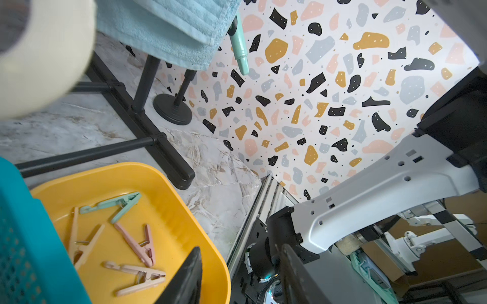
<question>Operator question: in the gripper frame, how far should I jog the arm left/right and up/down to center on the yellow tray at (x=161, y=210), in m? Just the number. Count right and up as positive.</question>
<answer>-0.14, -0.12</answer>
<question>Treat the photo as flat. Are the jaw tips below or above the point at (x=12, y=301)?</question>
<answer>Above.</answer>
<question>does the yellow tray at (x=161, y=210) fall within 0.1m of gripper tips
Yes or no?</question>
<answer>No.</answer>
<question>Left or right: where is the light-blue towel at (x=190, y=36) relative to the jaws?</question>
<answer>left</answer>
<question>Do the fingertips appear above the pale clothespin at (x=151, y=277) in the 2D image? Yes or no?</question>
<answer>Yes.</answer>
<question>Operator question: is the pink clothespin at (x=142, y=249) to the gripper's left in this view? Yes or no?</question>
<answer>Yes.</answer>
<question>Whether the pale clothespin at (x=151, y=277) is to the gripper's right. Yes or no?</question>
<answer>No.</answer>
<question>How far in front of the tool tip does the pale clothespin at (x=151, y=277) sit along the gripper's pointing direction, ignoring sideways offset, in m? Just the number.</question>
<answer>0.08</answer>
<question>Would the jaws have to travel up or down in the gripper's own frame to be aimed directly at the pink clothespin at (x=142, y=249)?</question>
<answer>down</answer>
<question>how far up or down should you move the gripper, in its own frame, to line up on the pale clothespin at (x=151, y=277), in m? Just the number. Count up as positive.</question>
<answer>-0.16</answer>
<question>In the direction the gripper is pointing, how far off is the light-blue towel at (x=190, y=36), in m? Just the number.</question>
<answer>0.20</answer>
